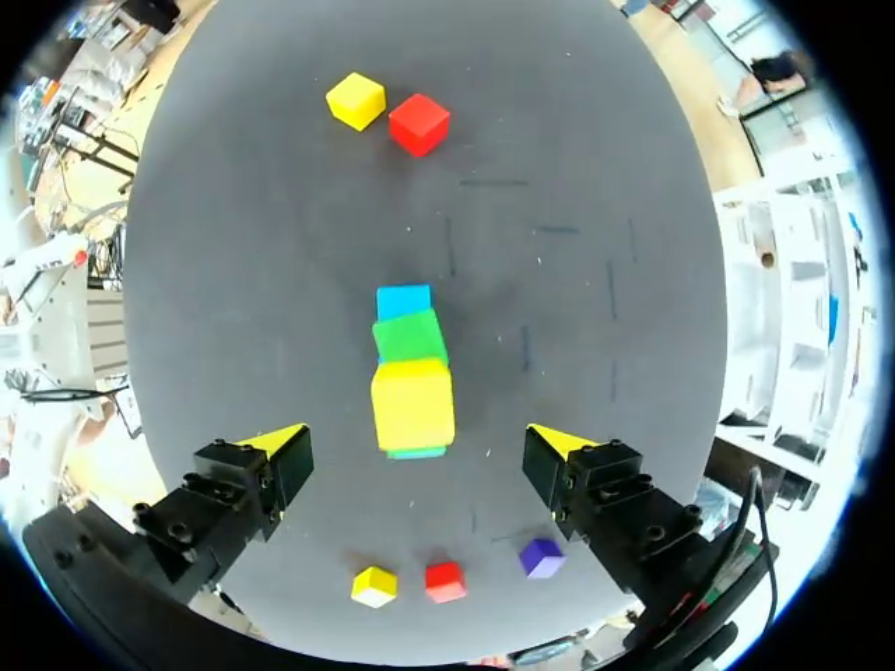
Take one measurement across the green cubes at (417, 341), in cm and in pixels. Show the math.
Actual size ≈ 3.0 cm
Opposite edges: (379, 352), (441, 335)
Size in pixels = √((441 - 379)² + (352 - 335)²) = 64 px
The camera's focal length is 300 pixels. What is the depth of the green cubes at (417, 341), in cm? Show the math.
Distance = focal length × actual size / size in pixels = 300 × 3.0 / 64 = 14.1 cm
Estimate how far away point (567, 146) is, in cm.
19.1
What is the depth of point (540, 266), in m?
0.20
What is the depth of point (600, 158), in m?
0.19
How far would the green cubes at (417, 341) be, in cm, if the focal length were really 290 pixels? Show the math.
Distance = focal length × actual size / size in pixels = 290 × 3.0 / 64 = 13.6 cm
